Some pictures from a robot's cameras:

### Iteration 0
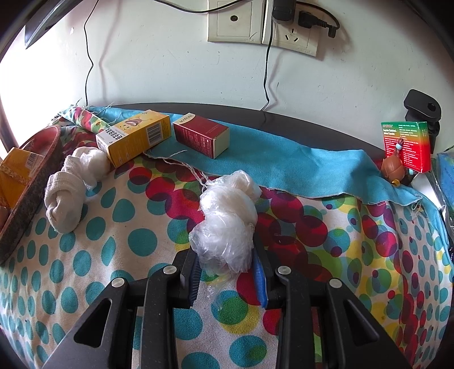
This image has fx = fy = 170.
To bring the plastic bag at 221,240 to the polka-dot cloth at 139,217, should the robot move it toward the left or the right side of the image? Left.

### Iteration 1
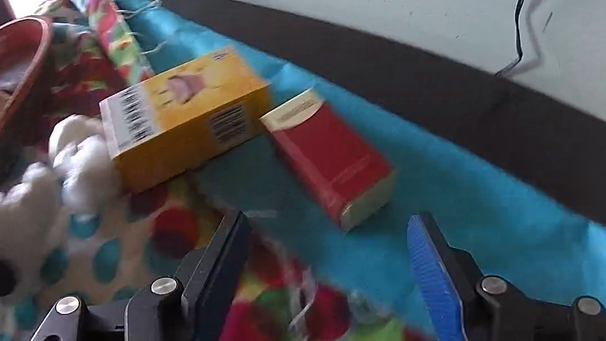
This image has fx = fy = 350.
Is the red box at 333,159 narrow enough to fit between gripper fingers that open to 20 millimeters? No.
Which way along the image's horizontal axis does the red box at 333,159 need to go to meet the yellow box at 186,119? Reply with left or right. Left.
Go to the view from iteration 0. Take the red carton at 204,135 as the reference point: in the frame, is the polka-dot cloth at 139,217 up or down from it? Down.
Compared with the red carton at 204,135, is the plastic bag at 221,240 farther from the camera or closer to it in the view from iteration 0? Closer.
